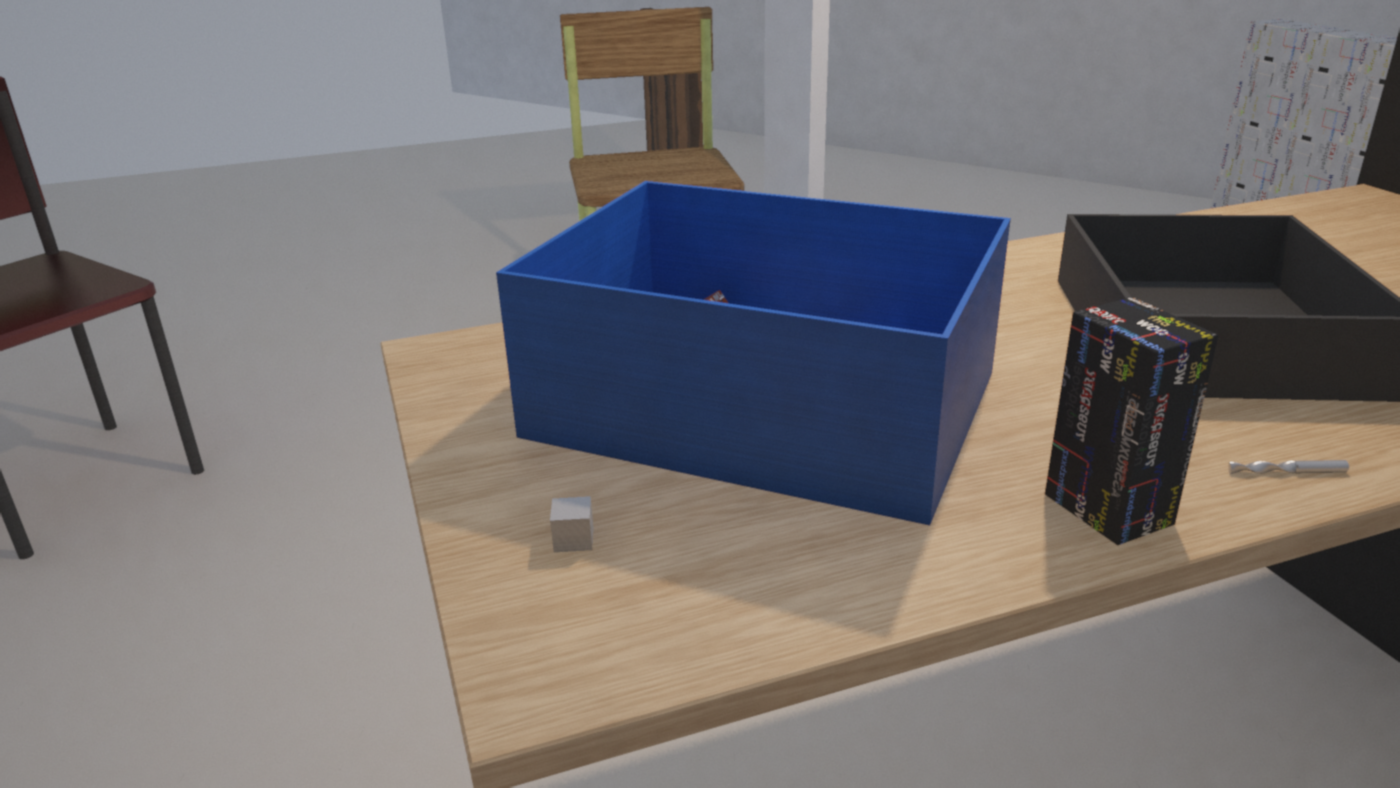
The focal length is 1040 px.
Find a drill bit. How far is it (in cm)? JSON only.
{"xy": [1292, 466], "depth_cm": 90.6}
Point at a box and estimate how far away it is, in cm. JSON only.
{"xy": [1128, 417], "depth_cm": 78.1}
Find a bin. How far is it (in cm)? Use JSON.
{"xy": [1247, 284], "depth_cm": 128.4}
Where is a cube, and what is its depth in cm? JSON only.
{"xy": [571, 524], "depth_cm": 82.2}
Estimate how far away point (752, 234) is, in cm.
113.1
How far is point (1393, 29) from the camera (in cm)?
344.6
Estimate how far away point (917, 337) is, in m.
0.784
